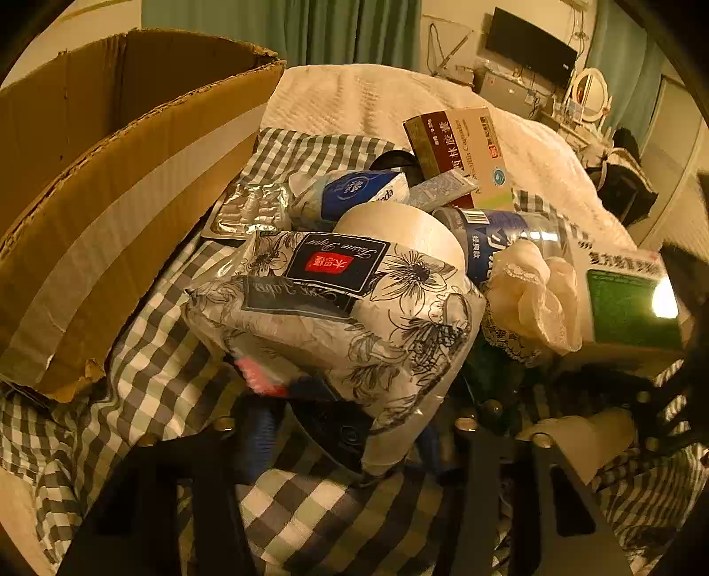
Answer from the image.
Judging by depth only, is the blue tissue pack at [354, 190] nearer to the viewer than the flower-printed tissue pack at [345, 319]?
A. Yes
B. No
B
Compute the depth of the foil blister sheet at [252, 208] in camera coordinates.
A. 208 mm
B. 61 mm
C. 92 mm
D. 138 mm
A
how about the white quilted bedspread at [363, 97], is it farther than 210 mm from the camera
A. No
B. Yes
B
How far is the checked cloth at [146, 367] from me, looking through this camera?
A. 176 mm
B. 116 mm
B
Estimate the distance that separates the checked cloth at [146, 367] and point [145, 205].
A. 20 mm
B. 174 mm
C. 41 mm
D. 84 mm
D
Depth to point [147, 313], please.
A. 237 mm
B. 134 mm
C. 75 mm
B
Point [145, 205] vs point [188, 252], which is nearer the lens?
A. point [188, 252]
B. point [145, 205]
B
